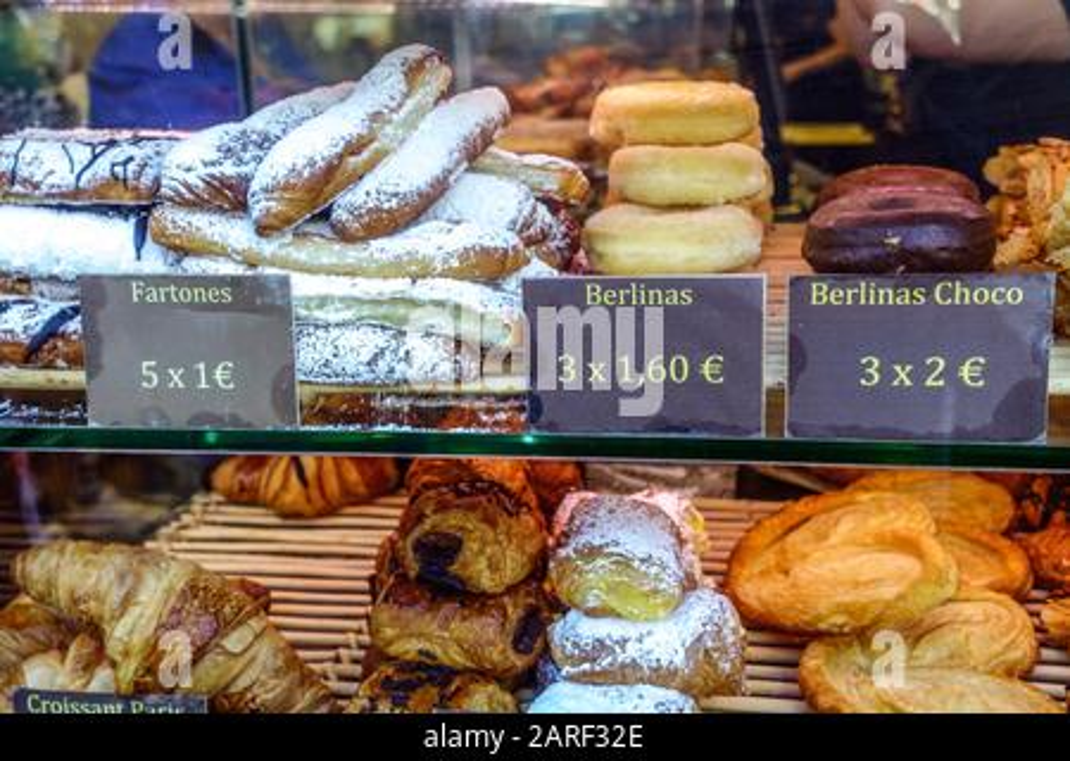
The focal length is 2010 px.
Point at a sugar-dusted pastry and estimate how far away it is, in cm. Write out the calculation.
Position in the image: (345, 255)
Endpoints: (150, 231), (526, 260)
Size in the image = sqrt((526 - 150)**2 + (260 - 231)**2) = 377 px
Physical size ~ 14.3 cm
Depth = focal length * physical size / size in the image = 2010 * 14.3 / 377 = 76.2 cm
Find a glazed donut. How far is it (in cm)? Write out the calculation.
Position in the image: (671, 241)
Endpoints: (586, 241), (762, 239)
Size in the image = sqrt((762 - 586)**2 + (241 - 239)**2) = 176 px
Physical size ~ 7.0 cm
Depth = focal length * physical size / size in the image = 2010 * 7.0 / 176 = 79.9 cm
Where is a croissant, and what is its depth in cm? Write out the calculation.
Position in the image: (174, 626)
Endpoints: (22, 552), (329, 702)
Size in the image = sqrt((329 - 22)**2 + (702 - 552)**2) = 342 px
Physical size ~ 14.1 cm
Depth = focal length * physical size / size in the image = 2010 * 14.1 / 342 = 82.9 cm
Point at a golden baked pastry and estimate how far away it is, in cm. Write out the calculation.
Position in the image: (840, 564)
Endpoints: (726, 579), (949, 555)
Size in the image = sqrt((949 - 726)**2 + (579 - 555)**2) = 224 px
Physical size ~ 9.6 cm
Depth = focal length * physical size / size in the image = 2010 * 9.6 / 224 = 86.1 cm
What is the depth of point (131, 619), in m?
0.82
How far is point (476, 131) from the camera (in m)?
0.80
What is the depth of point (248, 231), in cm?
77.1
